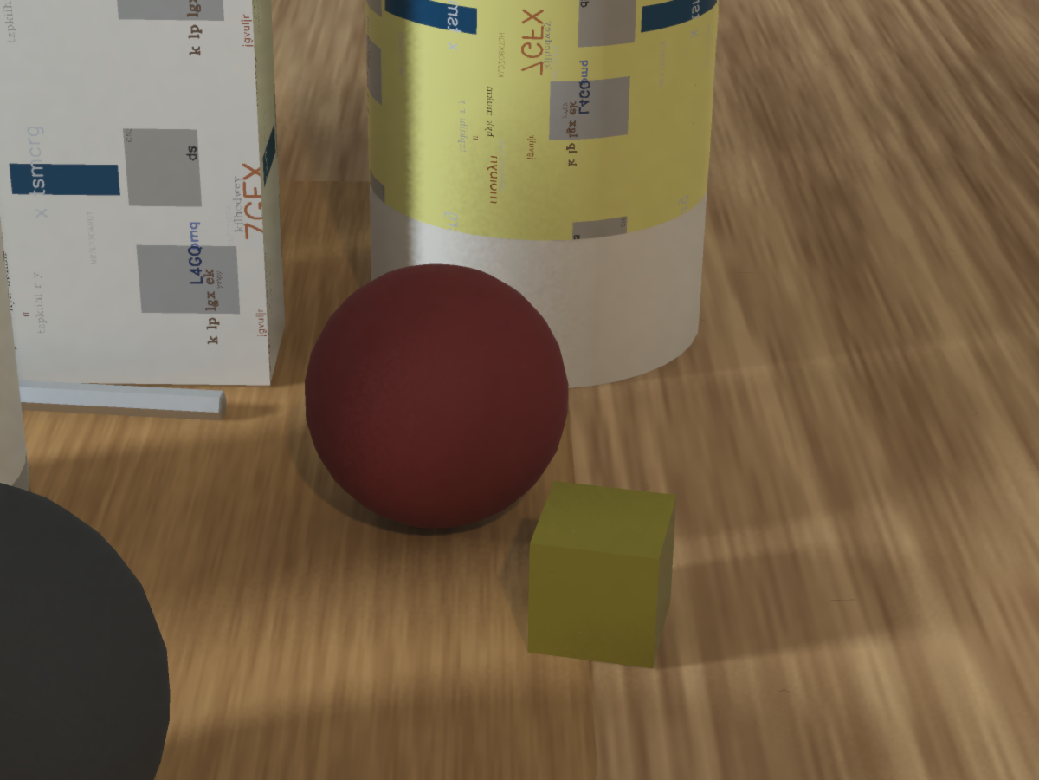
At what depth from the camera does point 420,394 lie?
0.393 metres

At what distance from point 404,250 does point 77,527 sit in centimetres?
19.6

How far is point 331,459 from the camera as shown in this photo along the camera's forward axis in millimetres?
409

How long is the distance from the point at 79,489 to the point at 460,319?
103mm

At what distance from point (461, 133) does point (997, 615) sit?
0.547ft

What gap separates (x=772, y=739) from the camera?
14.22 inches

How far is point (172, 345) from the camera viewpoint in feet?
1.578

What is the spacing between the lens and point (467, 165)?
46.5cm

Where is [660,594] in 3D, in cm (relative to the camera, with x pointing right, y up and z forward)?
(2.7, -3.9, 37.8)

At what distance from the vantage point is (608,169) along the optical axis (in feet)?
1.526

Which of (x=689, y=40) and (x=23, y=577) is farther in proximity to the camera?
(x=689, y=40)

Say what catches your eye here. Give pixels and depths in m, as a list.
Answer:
- block (601, 574): 0.373 m

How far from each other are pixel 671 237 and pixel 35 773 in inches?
9.82

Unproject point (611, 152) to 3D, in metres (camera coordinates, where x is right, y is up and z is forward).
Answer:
(0.022, 0.056, 0.464)

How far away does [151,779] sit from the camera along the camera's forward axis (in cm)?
30.7

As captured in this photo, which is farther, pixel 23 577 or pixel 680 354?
pixel 680 354

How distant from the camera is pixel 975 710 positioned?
370 mm

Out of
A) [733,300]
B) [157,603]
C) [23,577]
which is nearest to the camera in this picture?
[23,577]
